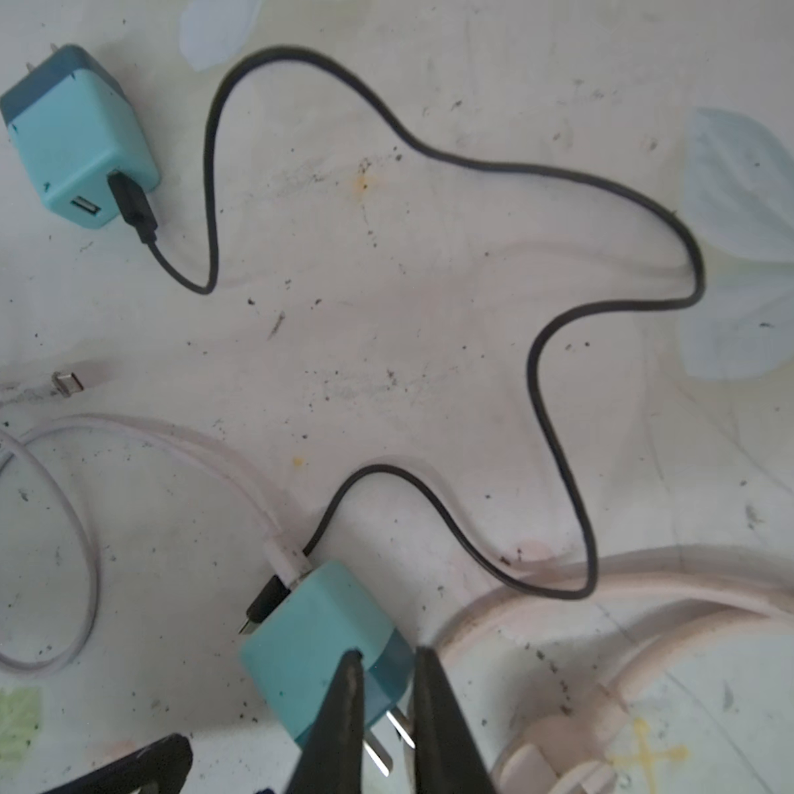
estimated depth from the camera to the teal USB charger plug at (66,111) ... 16.3 centimeters.
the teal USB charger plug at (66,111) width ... 4.5 centimeters.
